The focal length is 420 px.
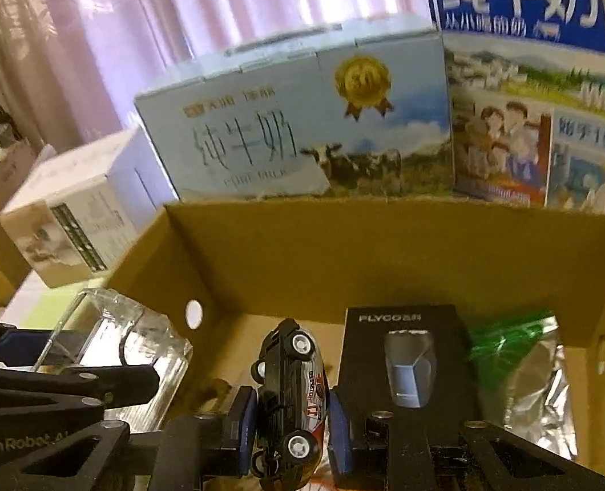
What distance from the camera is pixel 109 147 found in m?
0.473

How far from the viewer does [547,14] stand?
0.891ft

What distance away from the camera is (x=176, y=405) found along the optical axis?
32.4 cm

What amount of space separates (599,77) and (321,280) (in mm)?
292

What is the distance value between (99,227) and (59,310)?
5.03 inches

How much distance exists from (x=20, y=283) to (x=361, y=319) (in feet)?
3.642

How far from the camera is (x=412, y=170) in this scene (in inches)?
15.33

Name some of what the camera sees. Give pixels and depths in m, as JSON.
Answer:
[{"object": "black product box", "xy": [402, 357], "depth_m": 0.248}, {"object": "small black toy car", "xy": [291, 402], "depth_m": 0.123}]

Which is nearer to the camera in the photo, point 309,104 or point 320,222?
point 320,222

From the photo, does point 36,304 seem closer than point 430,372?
No

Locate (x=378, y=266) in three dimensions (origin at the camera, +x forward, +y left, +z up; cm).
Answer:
(29.3, -5.3, -1.4)

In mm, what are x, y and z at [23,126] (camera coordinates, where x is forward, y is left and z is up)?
(1529, 1200, 555)

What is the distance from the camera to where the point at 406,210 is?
0.256m

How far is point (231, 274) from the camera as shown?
35.5 cm

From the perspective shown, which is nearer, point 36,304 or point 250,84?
point 250,84

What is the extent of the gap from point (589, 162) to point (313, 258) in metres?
0.270

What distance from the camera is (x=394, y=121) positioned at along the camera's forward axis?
359 mm

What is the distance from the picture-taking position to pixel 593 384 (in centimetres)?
23.6
